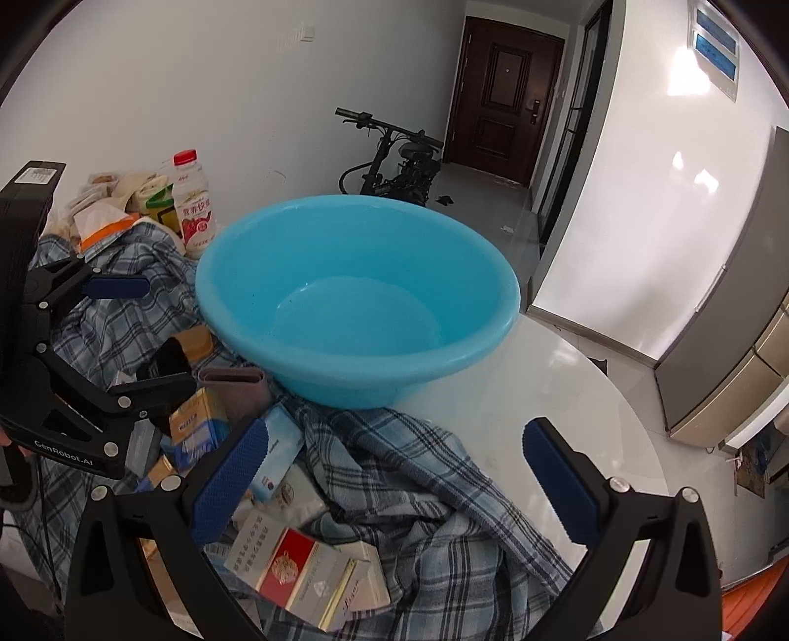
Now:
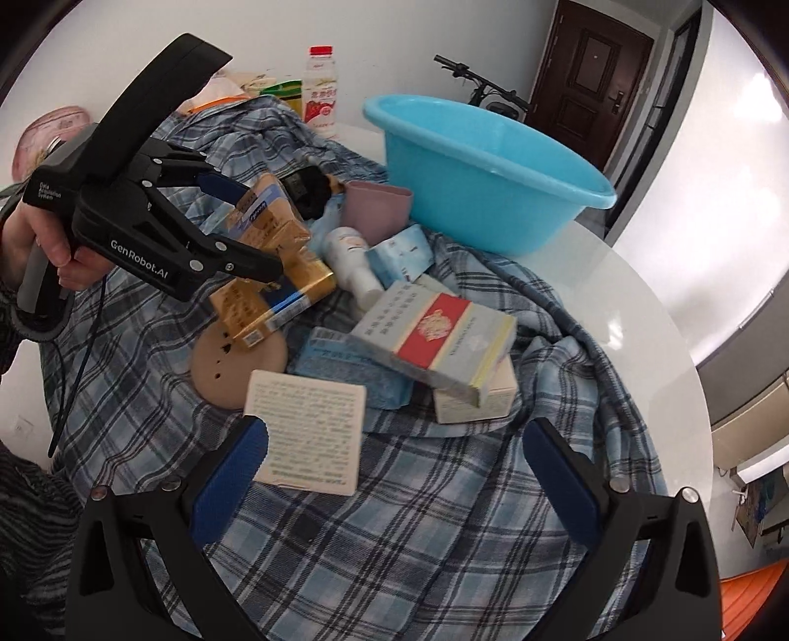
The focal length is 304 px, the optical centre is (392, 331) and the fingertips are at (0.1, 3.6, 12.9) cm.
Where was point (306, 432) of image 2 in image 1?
out of view
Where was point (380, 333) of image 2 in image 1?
[244, 570]
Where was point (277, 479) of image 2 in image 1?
out of view
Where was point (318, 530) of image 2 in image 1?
out of view
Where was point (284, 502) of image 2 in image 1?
out of view
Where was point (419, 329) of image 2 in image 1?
[272, 570]
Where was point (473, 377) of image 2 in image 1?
[320, 621]
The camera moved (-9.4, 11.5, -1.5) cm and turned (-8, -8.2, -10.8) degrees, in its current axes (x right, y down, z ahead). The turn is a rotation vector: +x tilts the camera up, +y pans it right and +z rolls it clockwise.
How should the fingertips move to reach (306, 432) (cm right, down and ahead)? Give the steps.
Match in image 1: out of view, so can't triangulate
Estimated depth ~ 13.6 cm
Right of the camera ~ -4.2 cm
Down from the camera ~ 4.9 cm
Offset = (right, down, depth) - fingertips = (-4.2, 4.9, 13.6) - (0.1, 3.6, 12.9) = (-4.3, 1.3, 0.7) cm
If I closed now, would that point be between the fingertips? maybe
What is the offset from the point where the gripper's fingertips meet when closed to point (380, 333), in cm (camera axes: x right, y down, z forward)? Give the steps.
Match in image 1: (244, 570)
Lens distortion: too large to triangulate
Estimated depth ~ 18.3 cm
Right of the camera = (x - centre x) * depth / focal length = (380 - 392) * 18.3 / 304 = -0.7 cm
Down from the camera = (y - centre y) * depth / focal length = (333 - 331) * 18.3 / 304 = 0.1 cm
Offset = (right, down, depth) - fingertips = (-0.7, 0.1, 18.3) - (0.1, 3.6, 12.9) = (-0.8, -3.5, 5.4) cm
If I closed now, would that point be between the fingertips? no
